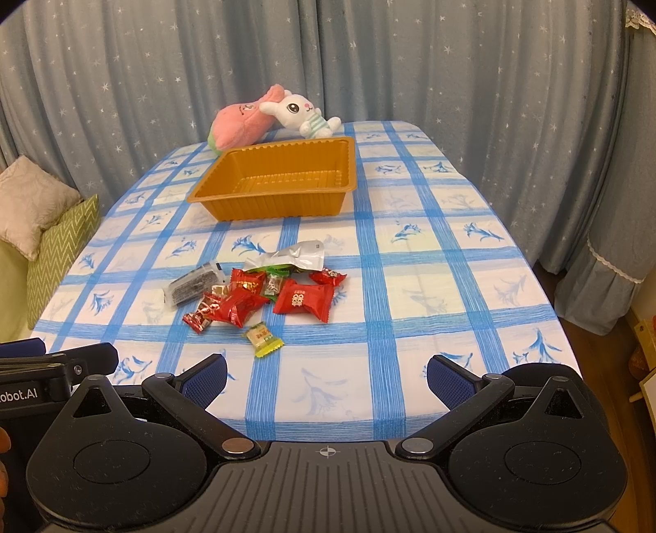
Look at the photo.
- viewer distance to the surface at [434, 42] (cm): 68.6
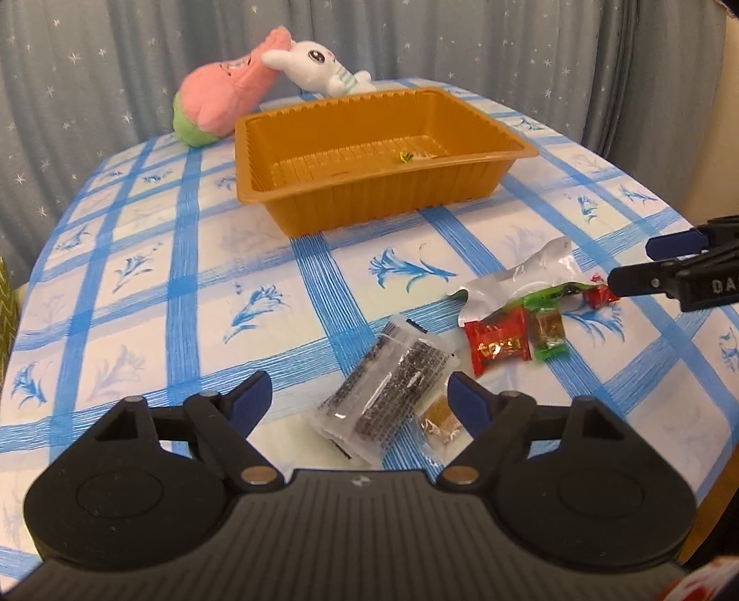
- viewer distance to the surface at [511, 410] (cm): 8.5
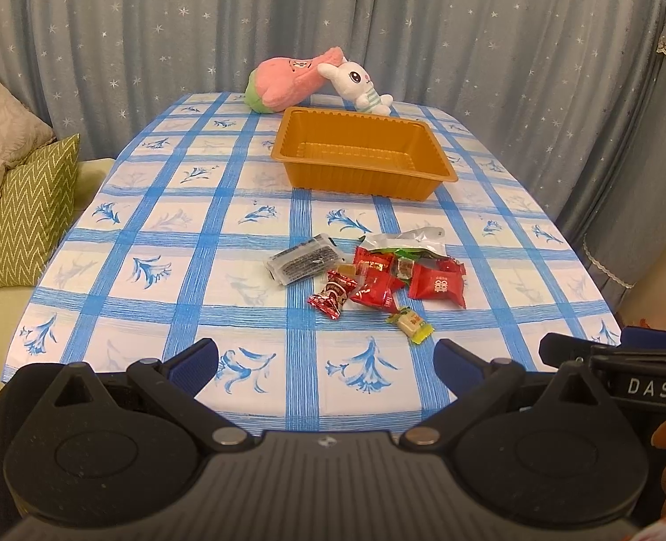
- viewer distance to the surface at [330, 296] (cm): 32.6
